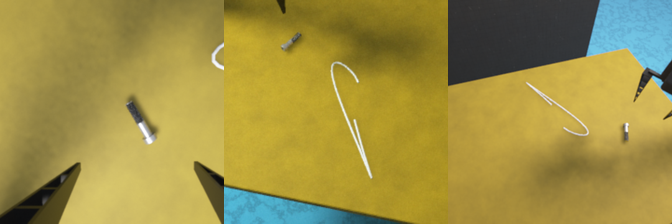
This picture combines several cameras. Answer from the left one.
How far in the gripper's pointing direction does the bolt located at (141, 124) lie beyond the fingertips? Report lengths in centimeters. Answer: Estimated 12.6 centimeters.
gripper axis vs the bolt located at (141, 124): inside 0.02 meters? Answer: yes
